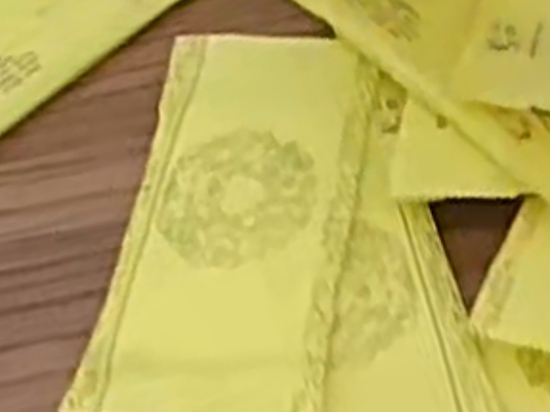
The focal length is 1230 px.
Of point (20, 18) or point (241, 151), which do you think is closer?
point (241, 151)

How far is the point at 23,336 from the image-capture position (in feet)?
1.449

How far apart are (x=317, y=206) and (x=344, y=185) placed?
0.014m

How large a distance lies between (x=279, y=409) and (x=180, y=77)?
0.159 meters

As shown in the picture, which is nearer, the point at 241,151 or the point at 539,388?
the point at 539,388

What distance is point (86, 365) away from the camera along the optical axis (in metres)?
0.417

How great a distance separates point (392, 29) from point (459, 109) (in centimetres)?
5.3

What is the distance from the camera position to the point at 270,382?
400 mm

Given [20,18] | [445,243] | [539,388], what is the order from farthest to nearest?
[20,18] > [445,243] > [539,388]

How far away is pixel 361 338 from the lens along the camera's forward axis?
0.407 meters

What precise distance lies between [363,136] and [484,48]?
5.5cm

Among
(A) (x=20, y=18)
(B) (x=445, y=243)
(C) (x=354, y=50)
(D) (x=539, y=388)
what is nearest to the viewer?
(D) (x=539, y=388)

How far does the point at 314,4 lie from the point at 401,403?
180mm

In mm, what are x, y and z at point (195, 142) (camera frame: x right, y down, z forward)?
(-30, -24, 470)

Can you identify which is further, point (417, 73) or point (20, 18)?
point (20, 18)

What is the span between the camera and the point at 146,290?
42.7 cm

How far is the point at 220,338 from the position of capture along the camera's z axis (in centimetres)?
41.2

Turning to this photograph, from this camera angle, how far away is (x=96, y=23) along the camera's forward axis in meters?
0.529

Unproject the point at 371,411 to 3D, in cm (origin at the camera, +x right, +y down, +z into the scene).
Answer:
(3.1, 6.5, 39.2)

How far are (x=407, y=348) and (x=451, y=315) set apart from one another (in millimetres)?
20

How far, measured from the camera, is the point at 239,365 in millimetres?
406

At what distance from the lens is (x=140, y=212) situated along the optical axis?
1.493ft

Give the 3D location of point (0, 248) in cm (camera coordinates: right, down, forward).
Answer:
(-10.3, 1.6, 46.8)
